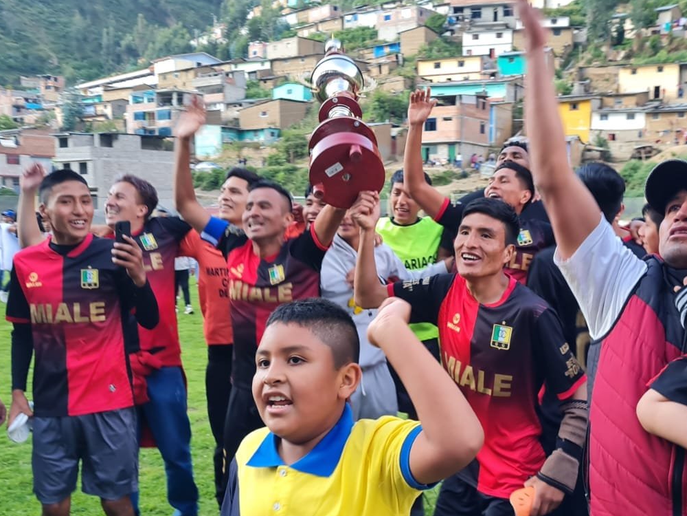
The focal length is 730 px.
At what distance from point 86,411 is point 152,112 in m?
80.5

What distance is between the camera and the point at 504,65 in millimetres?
70108

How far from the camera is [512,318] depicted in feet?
11.0

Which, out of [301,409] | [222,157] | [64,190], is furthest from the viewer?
[222,157]

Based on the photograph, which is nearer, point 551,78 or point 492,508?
point 551,78

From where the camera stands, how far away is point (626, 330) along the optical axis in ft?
7.09

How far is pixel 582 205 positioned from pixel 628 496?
33.7 inches

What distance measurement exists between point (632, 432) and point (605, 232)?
1.97ft

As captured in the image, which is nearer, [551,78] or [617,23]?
[551,78]

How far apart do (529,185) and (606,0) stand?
83204mm

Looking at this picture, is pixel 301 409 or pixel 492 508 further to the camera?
pixel 492 508

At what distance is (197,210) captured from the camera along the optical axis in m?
5.41

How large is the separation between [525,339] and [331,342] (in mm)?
1490

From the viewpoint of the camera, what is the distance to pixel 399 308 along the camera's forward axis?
2034 mm

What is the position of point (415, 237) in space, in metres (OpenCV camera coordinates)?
(0.60, -0.17, 6.02)

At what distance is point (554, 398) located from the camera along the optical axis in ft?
10.9

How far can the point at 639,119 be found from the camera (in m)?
57.5

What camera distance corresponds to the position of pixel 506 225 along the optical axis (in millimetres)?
3509

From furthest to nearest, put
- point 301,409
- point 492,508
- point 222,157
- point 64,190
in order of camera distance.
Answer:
point 222,157 → point 64,190 → point 492,508 → point 301,409

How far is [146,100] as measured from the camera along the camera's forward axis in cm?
8176

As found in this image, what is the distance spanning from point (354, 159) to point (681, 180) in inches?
65.3

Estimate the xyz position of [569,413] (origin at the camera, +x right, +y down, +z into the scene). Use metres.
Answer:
(1.01, 0.69, 3.18)

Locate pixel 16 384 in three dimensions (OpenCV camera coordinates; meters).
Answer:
(-1.89, 0.74, 4.34)
